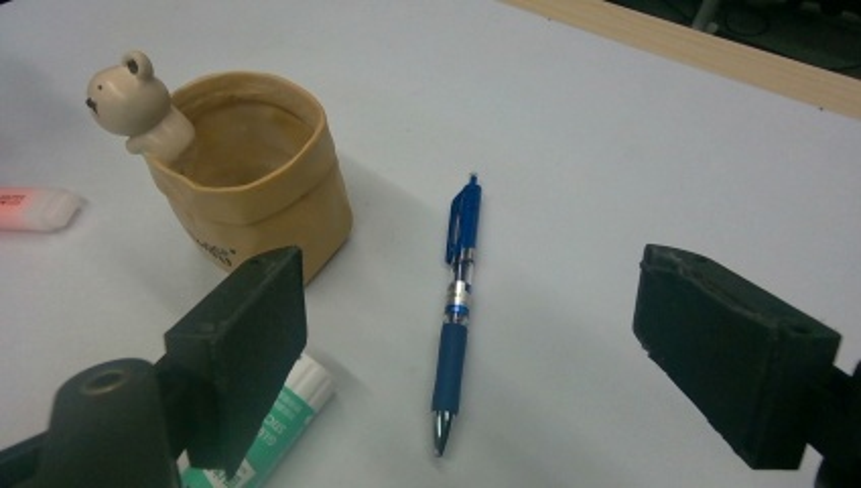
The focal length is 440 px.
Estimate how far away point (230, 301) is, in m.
0.07
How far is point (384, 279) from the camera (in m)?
0.22
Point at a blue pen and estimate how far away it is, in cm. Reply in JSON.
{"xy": [468, 200], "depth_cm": 23.9}
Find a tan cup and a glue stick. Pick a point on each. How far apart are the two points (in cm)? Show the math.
Tan cup: pixel (252, 188), depth ≈ 15.7 cm
Glue stick: pixel (37, 208), depth ≈ 23.7 cm
Difference across the image ≈ 14.9 cm
Depth difference = 23.7 - 15.7 = 8.0 cm
Total distance = √(difference across the image² + depth difference²) = √(14.9² + 8.0²) = 16.9 cm
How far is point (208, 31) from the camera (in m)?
0.36
